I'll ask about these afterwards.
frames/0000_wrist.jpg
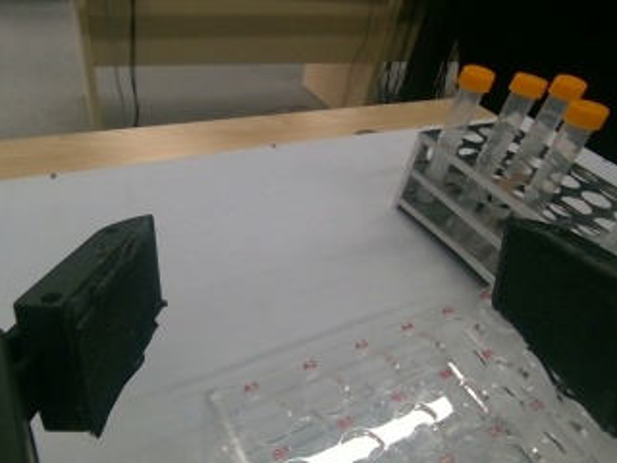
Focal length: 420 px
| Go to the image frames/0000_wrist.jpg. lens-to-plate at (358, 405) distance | 15.0 centimeters. |
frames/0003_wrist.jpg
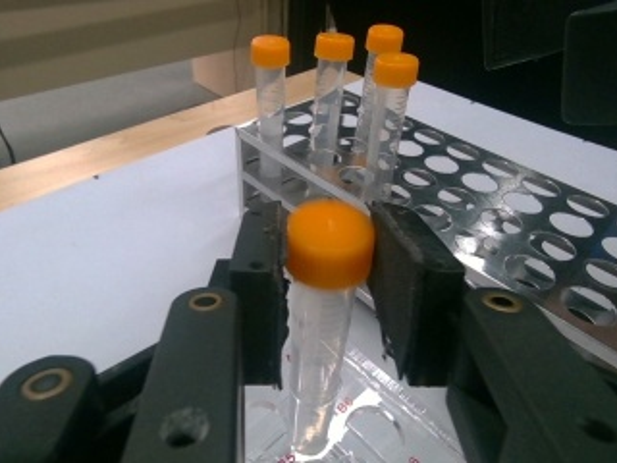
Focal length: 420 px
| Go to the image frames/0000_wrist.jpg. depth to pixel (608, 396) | 7.4 centimeters. |
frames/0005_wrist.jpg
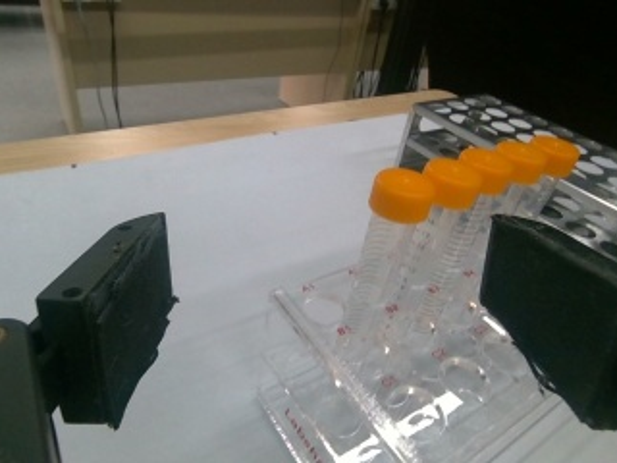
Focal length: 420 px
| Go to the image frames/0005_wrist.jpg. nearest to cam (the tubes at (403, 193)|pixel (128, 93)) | The tubes at (403, 193). |
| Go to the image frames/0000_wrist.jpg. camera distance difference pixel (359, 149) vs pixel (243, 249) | 15.0 centimeters. |
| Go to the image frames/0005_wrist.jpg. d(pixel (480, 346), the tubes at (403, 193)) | 7.1 centimeters. |
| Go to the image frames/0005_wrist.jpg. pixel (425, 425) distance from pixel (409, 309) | 4.8 centimeters. |
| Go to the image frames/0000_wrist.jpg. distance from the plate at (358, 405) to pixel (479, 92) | 23.0 centimeters. |
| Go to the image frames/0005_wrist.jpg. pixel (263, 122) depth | 52.0 centimeters. |
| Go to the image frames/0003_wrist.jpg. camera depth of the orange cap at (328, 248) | 7.7 centimeters. |
